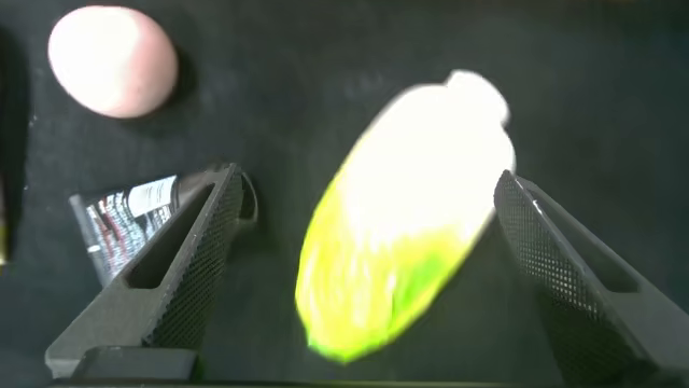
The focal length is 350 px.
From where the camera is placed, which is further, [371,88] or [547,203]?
[371,88]

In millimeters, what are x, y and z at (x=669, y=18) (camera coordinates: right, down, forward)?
(208, -114, 222)

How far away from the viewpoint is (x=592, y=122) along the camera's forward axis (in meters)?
0.227

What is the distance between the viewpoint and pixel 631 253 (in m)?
0.233

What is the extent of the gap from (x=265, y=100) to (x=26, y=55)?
17.5 centimetres

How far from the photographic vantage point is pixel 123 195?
22.5 centimetres

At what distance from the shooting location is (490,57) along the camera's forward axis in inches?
8.99

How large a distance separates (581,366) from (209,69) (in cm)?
25.2

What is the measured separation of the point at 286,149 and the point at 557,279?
18.6cm

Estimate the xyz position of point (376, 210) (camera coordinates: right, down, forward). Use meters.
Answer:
(0.018, 0.007, 0.183)

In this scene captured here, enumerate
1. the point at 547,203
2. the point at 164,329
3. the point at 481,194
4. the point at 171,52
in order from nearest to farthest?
the point at 164,329 < the point at 547,203 < the point at 481,194 < the point at 171,52

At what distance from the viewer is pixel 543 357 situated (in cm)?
24.1

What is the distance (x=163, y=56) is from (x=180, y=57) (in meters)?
0.026

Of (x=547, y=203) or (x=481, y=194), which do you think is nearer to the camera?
(x=547, y=203)

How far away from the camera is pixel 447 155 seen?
0.580 feet

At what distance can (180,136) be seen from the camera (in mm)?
245

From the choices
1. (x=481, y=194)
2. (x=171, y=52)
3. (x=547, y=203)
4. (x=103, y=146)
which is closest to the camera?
(x=547, y=203)

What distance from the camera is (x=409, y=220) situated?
17.9cm

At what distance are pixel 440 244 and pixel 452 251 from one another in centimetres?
1.1

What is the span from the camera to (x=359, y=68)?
0.234m

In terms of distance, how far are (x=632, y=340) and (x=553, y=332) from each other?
0.082 feet

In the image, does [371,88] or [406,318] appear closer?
[406,318]

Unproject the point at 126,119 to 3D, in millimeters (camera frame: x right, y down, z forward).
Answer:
(-153, -56, 246)
